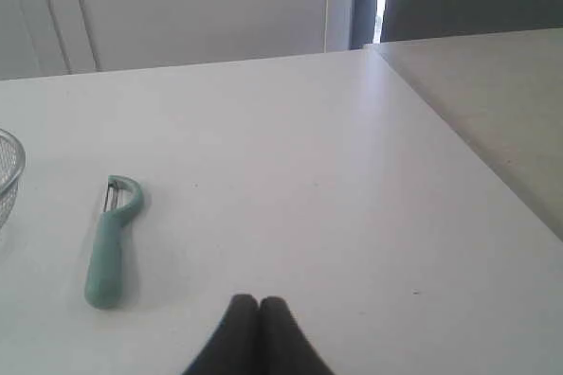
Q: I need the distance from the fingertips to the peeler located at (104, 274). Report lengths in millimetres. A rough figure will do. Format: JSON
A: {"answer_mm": 237}
